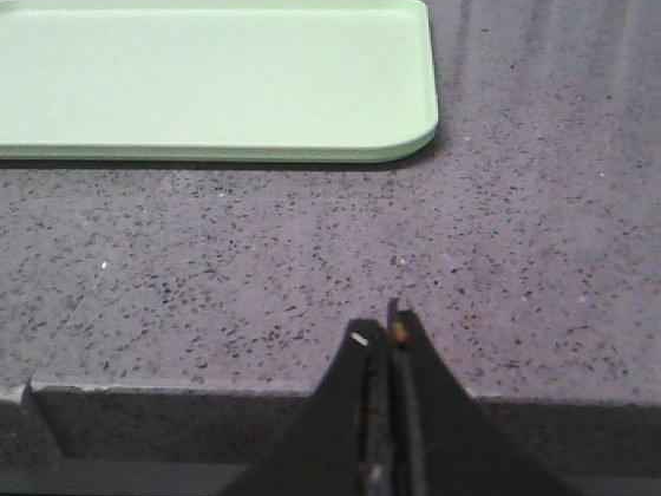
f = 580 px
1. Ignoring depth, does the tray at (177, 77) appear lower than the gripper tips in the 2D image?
no
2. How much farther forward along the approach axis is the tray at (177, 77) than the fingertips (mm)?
about 283 mm
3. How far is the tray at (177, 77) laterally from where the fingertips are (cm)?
left 13.2 cm
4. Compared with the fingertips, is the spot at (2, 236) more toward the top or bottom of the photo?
top
